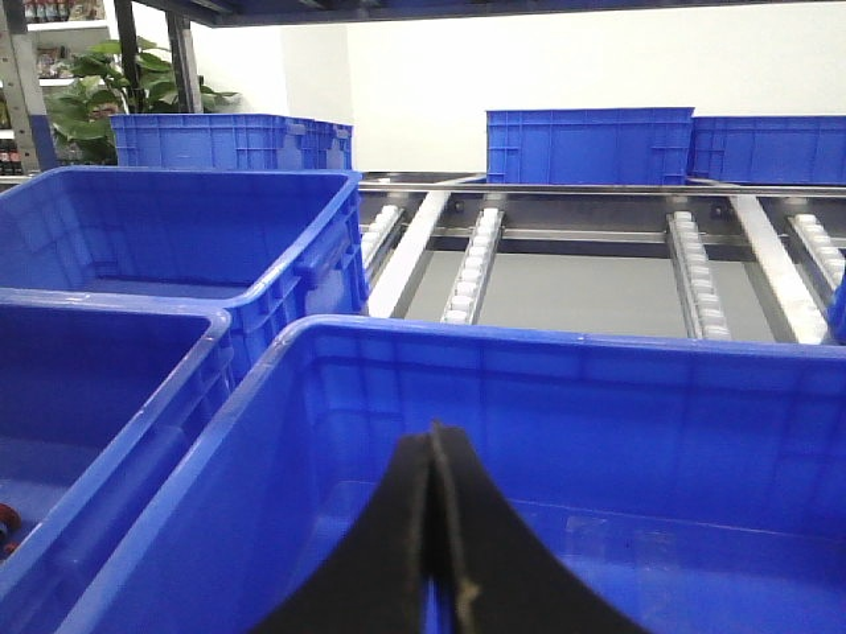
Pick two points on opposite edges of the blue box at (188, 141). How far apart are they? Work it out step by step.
Actual size ~ 48.8 cm
Edge pixels: (115, 141), (303, 141)
Size in the image = 303 - 115 = 188 px
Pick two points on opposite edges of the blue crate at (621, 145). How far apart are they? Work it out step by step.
Actual size ~ 42.2 cm
Edge pixels: (488, 146), (688, 146)
Size in the image = 688 - 488 = 200 px
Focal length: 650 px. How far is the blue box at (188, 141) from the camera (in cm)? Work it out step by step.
Distance from the camera = focal length * actual size / size in the image = 650 * 48.8 / 188 = 168.7 cm
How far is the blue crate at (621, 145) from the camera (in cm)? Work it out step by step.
Distance from the camera = focal length * actual size / size in the image = 650 * 42.2 / 200 = 137.2 cm
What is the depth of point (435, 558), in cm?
9.4
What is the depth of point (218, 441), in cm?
38.0
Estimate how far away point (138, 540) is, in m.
0.32
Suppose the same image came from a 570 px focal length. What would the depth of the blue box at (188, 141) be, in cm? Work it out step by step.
Distance from the camera = focal length * actual size / size in the image = 570 * 48.8 / 188 = 148.0 cm
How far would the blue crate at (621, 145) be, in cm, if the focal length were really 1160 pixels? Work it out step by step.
Distance from the camera = focal length * actual size / size in the image = 1160 * 42.2 / 200 = 244.8 cm
